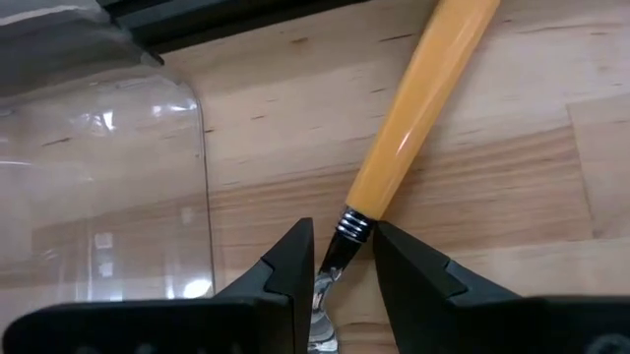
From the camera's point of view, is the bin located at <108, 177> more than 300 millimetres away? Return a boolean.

false

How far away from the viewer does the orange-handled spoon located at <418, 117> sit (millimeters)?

102 millimetres, roughly.

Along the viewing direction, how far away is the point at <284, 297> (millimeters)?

It's 57 millimetres away.

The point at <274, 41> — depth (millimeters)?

Around 129 millimetres.

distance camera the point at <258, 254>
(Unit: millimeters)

It's about 122 millimetres away.

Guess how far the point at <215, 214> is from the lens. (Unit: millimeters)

128 millimetres, roughly.

